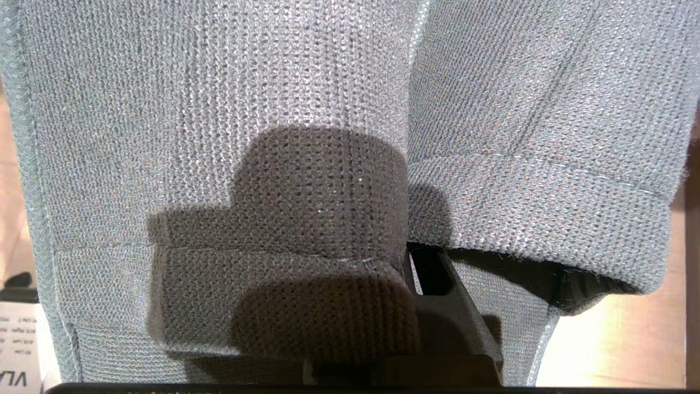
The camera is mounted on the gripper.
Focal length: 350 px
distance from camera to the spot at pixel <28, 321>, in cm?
34.3 centimetres

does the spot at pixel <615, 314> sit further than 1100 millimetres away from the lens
no

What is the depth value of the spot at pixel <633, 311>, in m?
0.615 metres

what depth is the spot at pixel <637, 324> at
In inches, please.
24.0 inches

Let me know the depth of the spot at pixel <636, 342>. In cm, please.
60.3 centimetres

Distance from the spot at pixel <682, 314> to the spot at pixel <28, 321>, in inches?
37.4 inches

